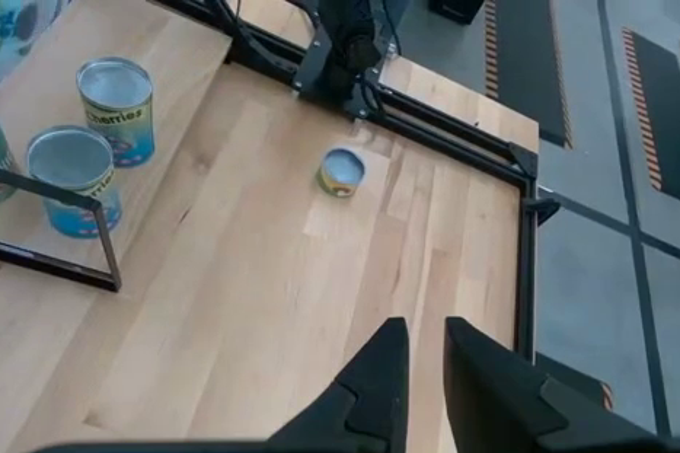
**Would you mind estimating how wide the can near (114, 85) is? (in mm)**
62 millimetres

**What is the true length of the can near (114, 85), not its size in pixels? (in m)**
0.115 metres

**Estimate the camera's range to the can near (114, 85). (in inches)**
18.5 inches

